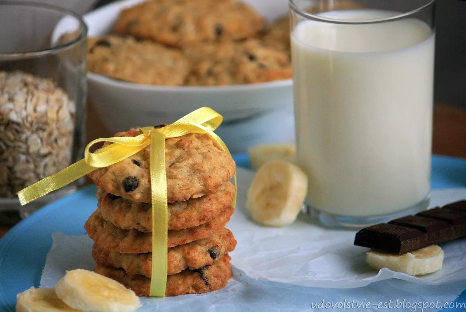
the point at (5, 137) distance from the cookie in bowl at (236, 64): 16.4 cm.
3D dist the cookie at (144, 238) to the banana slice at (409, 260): 12.2 cm.
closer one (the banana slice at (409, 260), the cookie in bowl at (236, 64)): The banana slice.
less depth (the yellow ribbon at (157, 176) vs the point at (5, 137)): The yellow ribbon at (157, 176).
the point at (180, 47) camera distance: 62.8 cm.
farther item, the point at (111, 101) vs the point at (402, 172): The point at (111, 101).
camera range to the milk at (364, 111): 45.6 cm.
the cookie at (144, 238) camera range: 40.0 cm.
